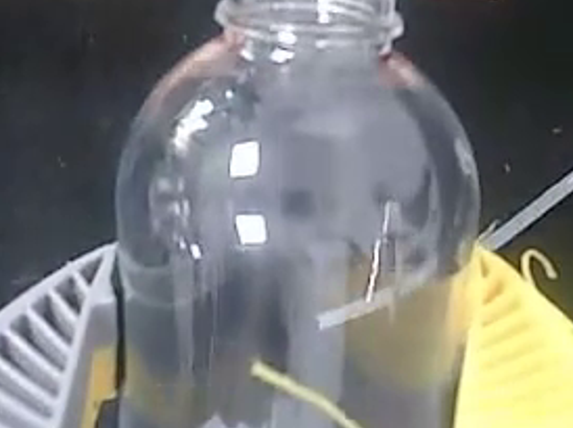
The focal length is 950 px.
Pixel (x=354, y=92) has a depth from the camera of 0.106 metres.
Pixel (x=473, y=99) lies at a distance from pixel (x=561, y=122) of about 0.019 metres.
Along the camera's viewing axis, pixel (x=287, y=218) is 0.101 metres out.
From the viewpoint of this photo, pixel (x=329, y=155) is 0.103 metres away.
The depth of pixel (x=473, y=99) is 0.210 metres.
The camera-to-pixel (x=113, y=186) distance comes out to 0.217 metres.
